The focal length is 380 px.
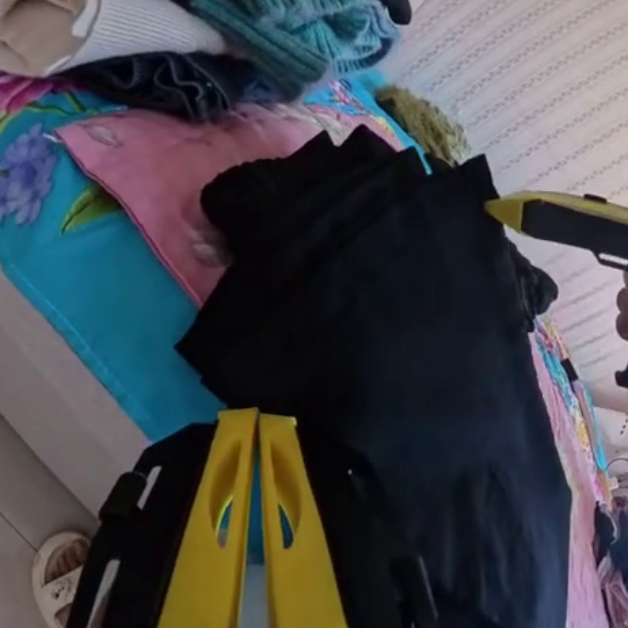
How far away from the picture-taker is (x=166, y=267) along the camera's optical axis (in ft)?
0.683

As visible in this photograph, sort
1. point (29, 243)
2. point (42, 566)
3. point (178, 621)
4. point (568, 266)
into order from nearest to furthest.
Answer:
1. point (178, 621)
2. point (29, 243)
3. point (42, 566)
4. point (568, 266)

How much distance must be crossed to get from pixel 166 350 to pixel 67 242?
0.089 meters

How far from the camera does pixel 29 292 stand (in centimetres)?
18.5

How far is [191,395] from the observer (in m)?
0.197

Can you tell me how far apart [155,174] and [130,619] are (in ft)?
0.751

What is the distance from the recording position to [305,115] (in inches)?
17.71

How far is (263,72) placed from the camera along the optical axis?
24.4 centimetres

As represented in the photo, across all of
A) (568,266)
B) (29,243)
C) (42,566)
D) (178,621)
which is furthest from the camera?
(568,266)

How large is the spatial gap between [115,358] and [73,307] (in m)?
0.039

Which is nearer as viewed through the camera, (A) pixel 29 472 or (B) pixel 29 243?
(B) pixel 29 243

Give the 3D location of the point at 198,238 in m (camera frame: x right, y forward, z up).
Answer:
(-0.067, 0.222, 0.047)

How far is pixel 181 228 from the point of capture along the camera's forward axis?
0.216 metres

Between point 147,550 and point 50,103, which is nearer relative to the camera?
point 147,550

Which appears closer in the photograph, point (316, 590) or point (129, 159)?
point (316, 590)

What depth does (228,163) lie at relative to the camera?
0.261 m

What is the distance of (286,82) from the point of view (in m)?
0.239

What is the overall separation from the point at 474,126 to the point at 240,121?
2015 millimetres

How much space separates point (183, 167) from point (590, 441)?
1732 millimetres

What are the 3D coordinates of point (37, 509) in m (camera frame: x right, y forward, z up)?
(-0.473, 0.478, -0.310)

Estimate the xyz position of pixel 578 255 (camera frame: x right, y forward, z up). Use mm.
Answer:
(1459, 1891, 396)

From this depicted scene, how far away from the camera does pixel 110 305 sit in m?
0.194

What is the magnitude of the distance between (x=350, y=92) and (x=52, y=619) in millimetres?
1331
